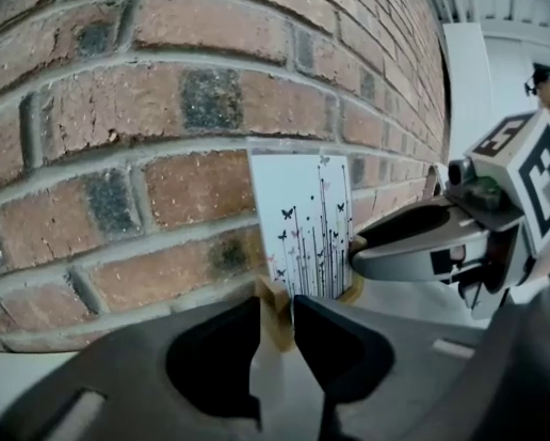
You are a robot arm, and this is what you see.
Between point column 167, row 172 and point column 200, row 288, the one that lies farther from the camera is point column 200, row 288.
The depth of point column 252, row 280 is 151 mm.
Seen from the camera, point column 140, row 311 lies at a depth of 97 mm.
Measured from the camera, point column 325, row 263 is 121 mm away.
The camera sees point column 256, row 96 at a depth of 98 mm.
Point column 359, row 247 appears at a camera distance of 134 mm.
